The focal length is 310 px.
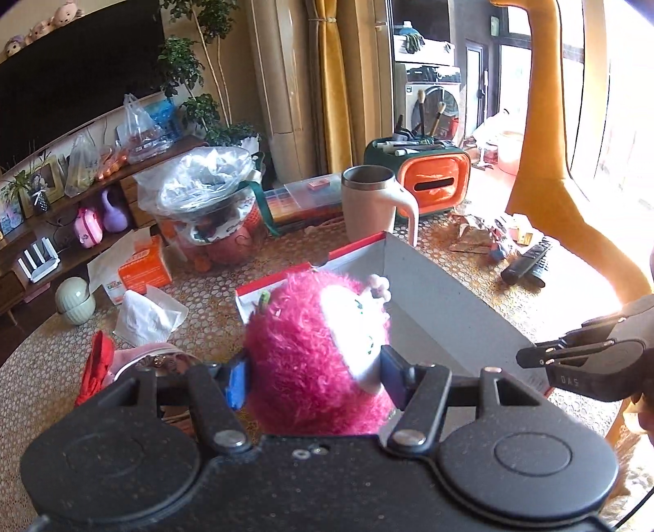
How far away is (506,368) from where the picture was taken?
256mm

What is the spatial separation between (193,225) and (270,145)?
132.1cm

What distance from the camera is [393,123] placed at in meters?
1.43

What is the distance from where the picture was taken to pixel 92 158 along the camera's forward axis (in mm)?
1112

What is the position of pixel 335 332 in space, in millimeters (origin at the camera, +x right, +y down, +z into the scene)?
(6, 21, 122)

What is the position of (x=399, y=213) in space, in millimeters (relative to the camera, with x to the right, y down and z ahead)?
(141, -120, 531)

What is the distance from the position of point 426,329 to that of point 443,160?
0.33 meters

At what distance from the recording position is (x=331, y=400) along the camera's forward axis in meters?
0.11

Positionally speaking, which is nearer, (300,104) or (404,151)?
(404,151)

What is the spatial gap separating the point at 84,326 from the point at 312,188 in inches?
20.77

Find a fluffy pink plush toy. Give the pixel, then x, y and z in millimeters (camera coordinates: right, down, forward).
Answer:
(314, 348), at (-3, 27, 117)

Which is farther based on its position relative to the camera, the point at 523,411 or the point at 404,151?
the point at 404,151

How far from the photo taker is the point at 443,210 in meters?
0.56

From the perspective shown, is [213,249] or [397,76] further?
[397,76]

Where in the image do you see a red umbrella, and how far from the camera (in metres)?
[95, 362], 0.264 metres

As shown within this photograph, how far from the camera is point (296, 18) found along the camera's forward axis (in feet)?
3.65

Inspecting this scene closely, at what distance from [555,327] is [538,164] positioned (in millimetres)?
627

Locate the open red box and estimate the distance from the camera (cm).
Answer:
(446,311), 32.2 cm

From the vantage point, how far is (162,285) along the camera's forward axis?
19.22 inches

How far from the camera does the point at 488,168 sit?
2.06 metres
